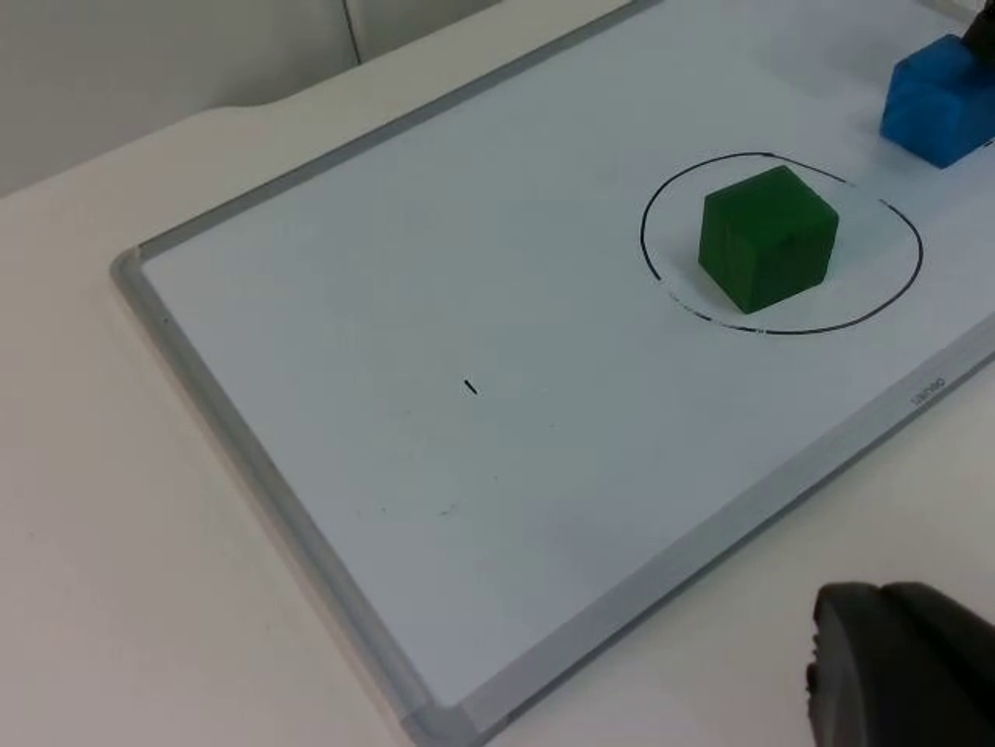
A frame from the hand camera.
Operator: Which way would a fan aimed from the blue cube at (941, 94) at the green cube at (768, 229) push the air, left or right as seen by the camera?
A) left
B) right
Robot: A) left
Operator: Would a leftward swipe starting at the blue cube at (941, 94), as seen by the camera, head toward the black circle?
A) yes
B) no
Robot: A) yes
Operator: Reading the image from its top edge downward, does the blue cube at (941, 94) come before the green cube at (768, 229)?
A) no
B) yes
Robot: B) yes
